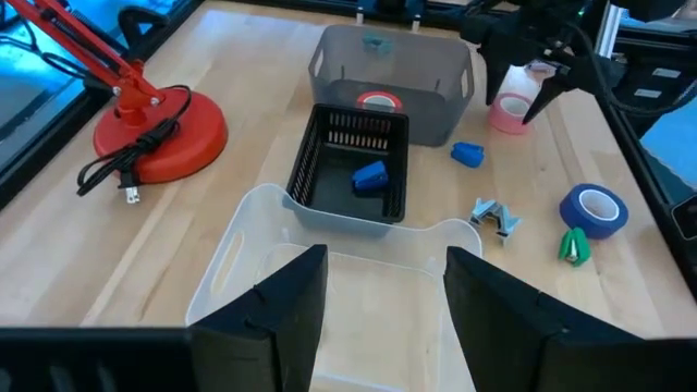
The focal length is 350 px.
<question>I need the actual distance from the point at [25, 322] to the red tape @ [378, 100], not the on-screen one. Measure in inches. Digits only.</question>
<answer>16.5</answer>
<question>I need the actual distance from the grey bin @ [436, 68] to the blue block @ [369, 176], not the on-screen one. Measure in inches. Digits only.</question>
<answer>9.2</answer>
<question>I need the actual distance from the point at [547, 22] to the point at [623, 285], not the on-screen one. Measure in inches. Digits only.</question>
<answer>11.2</answer>
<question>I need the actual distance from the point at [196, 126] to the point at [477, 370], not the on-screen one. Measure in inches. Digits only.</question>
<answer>16.5</answer>
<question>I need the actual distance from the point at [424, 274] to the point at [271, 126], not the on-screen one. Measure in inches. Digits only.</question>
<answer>10.8</answer>
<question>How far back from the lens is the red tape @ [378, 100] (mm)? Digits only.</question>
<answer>456</answer>
